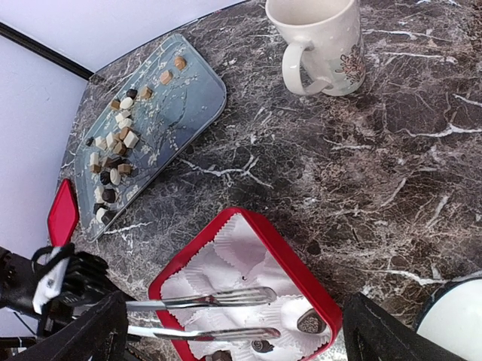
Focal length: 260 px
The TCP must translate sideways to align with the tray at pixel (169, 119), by 0.12 metres left.
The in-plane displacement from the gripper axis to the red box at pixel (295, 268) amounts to 0.06 metres right and 0.10 metres down.
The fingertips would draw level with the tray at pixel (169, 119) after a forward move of 0.39 metres.
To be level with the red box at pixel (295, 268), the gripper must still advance 0.12 metres.
